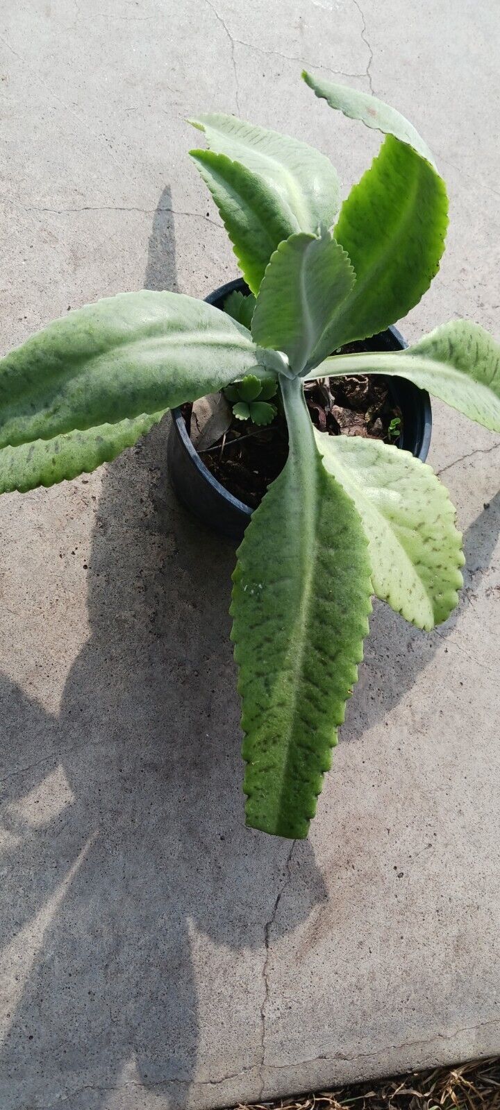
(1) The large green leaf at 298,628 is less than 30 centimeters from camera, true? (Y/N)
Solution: N
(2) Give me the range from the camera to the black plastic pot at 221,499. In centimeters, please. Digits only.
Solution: 85.0
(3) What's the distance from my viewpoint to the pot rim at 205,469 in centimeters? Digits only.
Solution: 85.1
